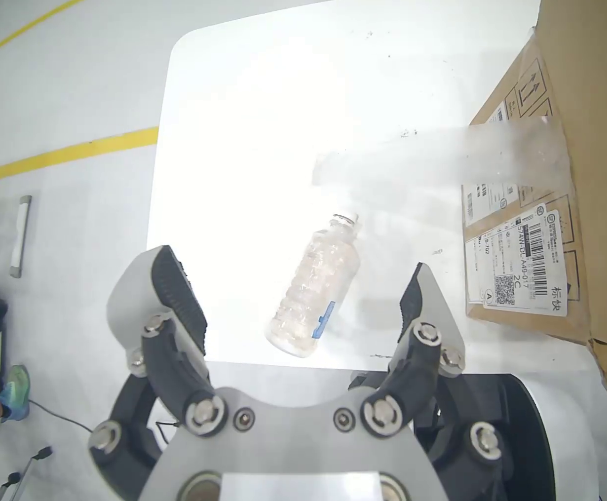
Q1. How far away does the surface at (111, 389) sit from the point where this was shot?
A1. 0.971 m.

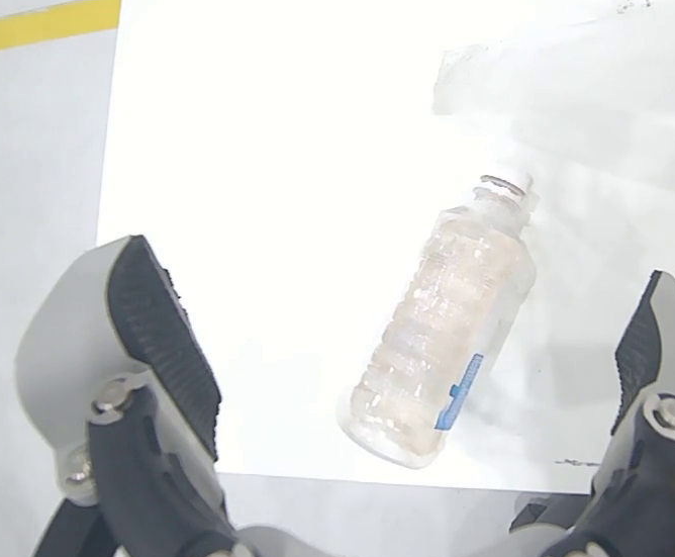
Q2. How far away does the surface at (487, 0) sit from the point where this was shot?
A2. 0.324 m.

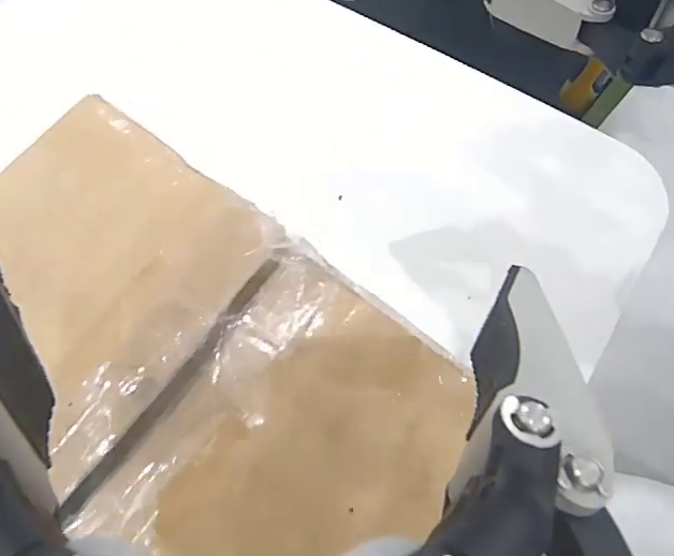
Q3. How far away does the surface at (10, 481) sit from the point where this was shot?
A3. 0.070 m.

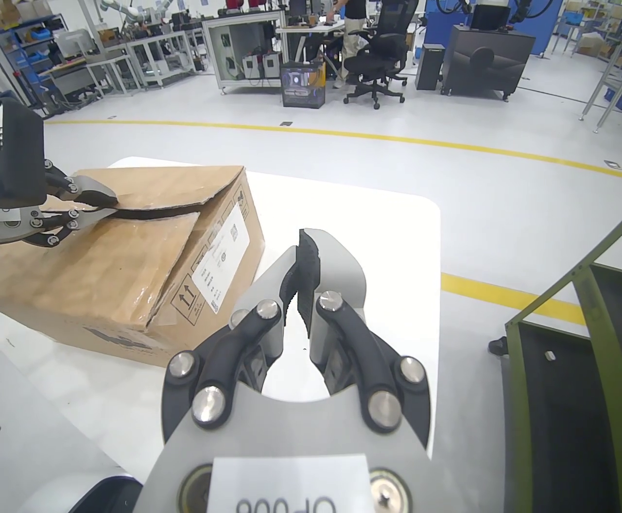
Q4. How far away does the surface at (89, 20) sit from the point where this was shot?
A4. 3.596 m.

